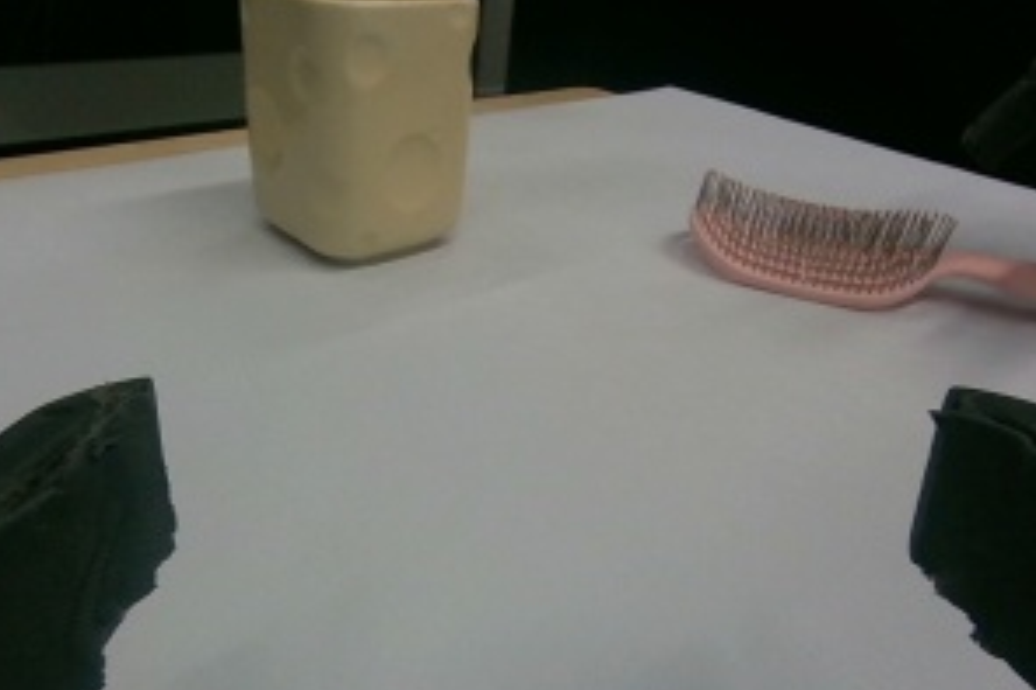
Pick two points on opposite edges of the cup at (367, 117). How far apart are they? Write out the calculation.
Real size ≈ 9.6 cm
Opposite edges: (250, 117), (467, 117)
Size in the image = 467 - 250 = 217 px
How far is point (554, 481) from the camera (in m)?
0.23
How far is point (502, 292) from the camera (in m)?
0.34
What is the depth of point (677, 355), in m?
0.30
